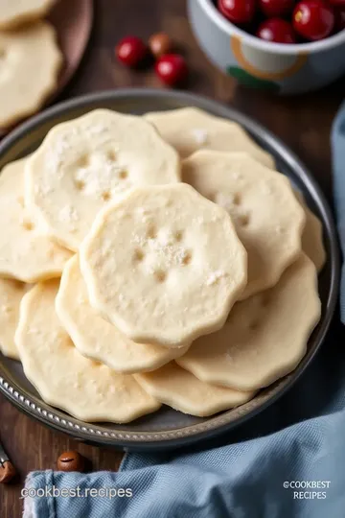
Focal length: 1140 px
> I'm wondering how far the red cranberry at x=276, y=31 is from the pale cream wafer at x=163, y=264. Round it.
14 centimeters
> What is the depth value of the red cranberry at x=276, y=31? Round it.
53 centimeters
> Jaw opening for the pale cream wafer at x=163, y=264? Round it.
7 centimeters
